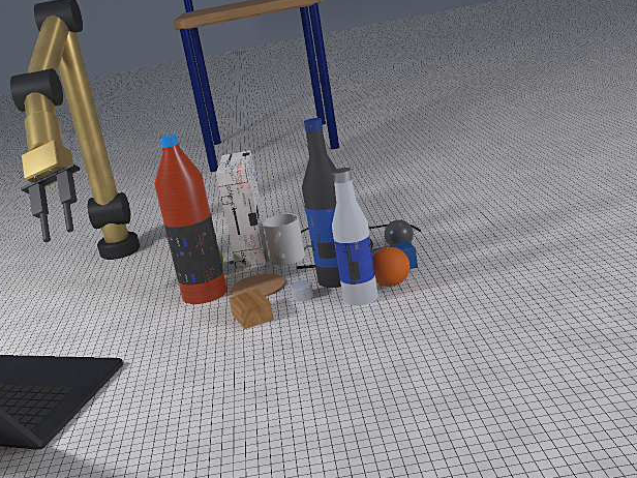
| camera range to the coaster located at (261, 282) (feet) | 4.6 |
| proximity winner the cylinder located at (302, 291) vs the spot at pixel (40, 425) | spot at pixel (40, 425) |
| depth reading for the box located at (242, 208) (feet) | 4.8 |
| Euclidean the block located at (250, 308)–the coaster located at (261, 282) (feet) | 0.6 |
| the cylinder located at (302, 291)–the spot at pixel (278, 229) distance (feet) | 0.6 |
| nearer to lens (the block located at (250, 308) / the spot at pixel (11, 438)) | spot at pixel (11, 438) |
